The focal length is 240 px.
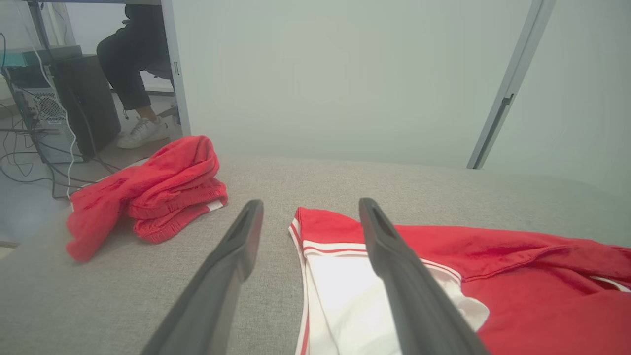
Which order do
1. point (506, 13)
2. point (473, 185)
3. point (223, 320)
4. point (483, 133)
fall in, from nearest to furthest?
point (223, 320)
point (473, 185)
point (506, 13)
point (483, 133)

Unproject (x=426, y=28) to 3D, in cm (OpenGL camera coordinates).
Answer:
(30.4, 44.1, -64.2)

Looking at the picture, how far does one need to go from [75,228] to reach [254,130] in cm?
58.3

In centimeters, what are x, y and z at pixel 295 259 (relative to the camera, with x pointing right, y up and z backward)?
(-2.2, -7.5, -25.8)

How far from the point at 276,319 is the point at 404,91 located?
2.395 feet

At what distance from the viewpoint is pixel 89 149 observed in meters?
1.169

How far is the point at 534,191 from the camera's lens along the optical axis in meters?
0.445

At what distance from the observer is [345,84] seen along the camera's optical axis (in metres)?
0.714

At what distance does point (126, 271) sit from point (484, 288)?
0.361m

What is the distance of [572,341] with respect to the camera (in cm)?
19.6

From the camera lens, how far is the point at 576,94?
72.6 centimetres

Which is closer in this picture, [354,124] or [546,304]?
[546,304]

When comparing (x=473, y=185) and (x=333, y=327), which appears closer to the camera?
(x=333, y=327)

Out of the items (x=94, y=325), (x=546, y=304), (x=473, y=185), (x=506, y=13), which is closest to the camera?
(x=94, y=325)

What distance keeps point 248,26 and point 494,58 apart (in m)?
0.709

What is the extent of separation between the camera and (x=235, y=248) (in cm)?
7.6

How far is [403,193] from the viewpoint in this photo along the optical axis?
388 mm

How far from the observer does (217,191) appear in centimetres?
31.4

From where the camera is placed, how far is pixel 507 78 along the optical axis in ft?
2.329

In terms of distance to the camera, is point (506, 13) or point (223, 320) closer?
point (223, 320)

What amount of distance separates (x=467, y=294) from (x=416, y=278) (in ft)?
0.720

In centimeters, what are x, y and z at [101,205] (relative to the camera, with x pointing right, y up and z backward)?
(-21.3, -1.6, -23.2)

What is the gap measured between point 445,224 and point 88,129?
1566 millimetres
